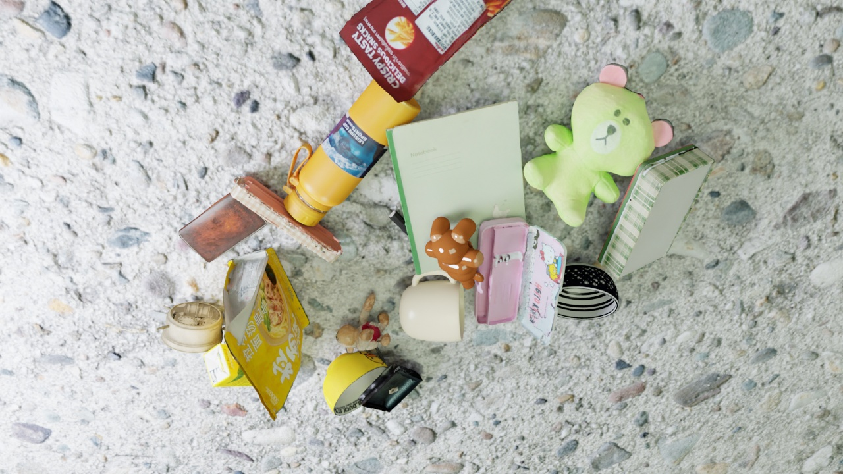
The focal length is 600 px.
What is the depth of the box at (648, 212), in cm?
88.2
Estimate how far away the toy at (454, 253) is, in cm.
89.0
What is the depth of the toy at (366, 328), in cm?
100.2
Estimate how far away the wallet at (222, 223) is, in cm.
92.0
